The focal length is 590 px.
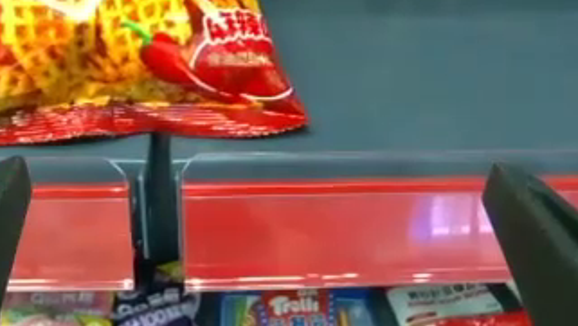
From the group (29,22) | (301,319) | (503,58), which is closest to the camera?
(29,22)

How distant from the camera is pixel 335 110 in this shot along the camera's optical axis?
0.24m

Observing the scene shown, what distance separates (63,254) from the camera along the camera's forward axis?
202 millimetres

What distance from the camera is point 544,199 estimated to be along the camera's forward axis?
4.76 inches

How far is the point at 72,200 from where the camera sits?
19.8 cm

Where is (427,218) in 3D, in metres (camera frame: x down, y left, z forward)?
(0.020, -0.048, 0.213)

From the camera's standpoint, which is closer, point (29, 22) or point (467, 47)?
point (29, 22)

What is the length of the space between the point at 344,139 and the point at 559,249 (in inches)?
4.71

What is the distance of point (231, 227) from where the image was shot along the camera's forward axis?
204mm

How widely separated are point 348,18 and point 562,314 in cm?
21.2

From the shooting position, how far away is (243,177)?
0.684 ft

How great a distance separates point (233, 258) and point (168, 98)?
0.06 meters

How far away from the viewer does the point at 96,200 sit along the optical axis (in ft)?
0.65

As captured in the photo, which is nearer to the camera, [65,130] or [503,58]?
[65,130]

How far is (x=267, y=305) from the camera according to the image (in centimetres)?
57.8

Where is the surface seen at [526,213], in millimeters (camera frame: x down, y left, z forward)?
(10, -45, 120)

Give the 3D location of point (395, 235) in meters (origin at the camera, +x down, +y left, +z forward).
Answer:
(0.026, -0.037, 0.213)

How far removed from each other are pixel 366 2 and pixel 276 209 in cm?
14.8

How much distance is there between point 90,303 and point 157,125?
41.7cm

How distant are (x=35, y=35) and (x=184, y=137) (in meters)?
0.06

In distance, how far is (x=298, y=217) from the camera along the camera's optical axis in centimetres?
20.6

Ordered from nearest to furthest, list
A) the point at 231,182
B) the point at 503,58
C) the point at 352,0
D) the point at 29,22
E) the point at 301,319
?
the point at 29,22 < the point at 231,182 < the point at 503,58 < the point at 352,0 < the point at 301,319
